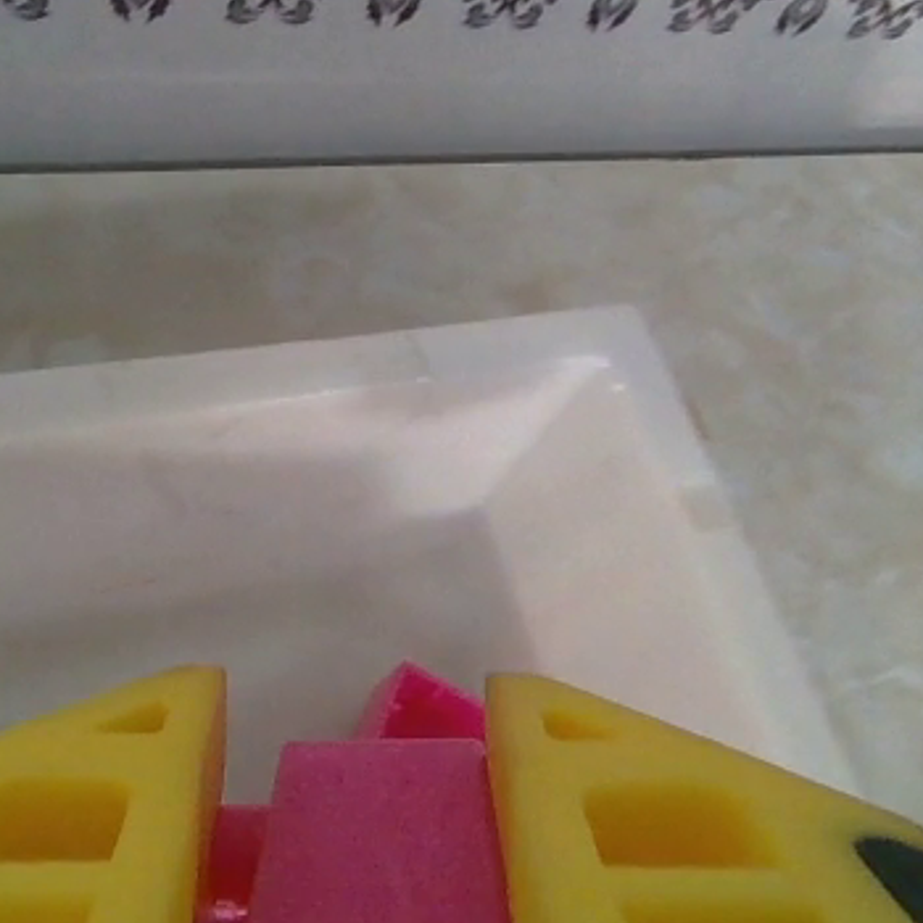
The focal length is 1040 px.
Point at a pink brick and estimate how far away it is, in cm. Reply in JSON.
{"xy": [378, 868], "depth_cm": 7.4}
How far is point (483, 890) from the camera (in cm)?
7.2
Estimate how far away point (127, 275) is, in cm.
23.9
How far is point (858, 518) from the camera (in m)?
0.249
